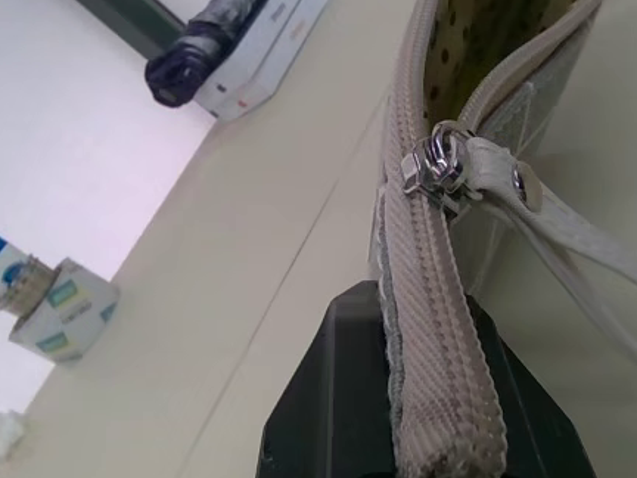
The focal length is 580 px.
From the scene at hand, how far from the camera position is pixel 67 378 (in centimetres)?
54.4

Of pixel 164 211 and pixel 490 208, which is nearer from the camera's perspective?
pixel 490 208

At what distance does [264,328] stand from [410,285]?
0.240 m

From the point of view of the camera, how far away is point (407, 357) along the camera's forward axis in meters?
0.063

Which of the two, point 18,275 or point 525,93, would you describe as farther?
point 18,275

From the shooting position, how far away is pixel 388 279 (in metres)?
0.071

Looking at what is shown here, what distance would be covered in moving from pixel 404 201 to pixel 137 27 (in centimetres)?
95.5

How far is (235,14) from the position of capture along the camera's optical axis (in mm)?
605

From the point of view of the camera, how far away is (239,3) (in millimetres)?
612

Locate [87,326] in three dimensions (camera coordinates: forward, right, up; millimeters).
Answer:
(538, -209, -80)

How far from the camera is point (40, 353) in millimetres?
545

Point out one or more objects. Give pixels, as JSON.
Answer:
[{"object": "white strap", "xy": [608, 278]}]

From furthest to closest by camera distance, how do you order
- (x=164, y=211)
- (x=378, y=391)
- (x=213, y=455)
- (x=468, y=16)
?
1. (x=164, y=211)
2. (x=213, y=455)
3. (x=468, y=16)
4. (x=378, y=391)

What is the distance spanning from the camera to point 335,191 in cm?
33.5

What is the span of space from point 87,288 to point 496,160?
0.526 metres

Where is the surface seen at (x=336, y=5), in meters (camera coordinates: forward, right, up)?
(0.601, 0.019, 0.238)

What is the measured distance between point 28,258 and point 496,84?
1.734ft

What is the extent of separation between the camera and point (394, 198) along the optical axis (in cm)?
7.9
